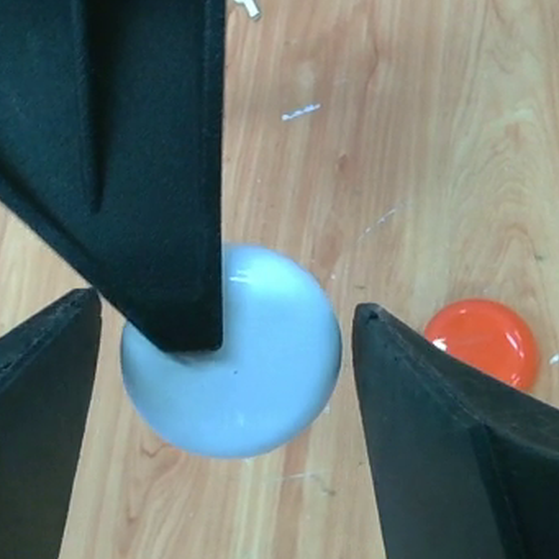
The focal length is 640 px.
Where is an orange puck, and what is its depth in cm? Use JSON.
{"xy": [482, 333], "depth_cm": 26.8}
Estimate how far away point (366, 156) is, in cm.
34.8
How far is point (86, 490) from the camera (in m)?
0.417
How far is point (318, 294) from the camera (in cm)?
13.7
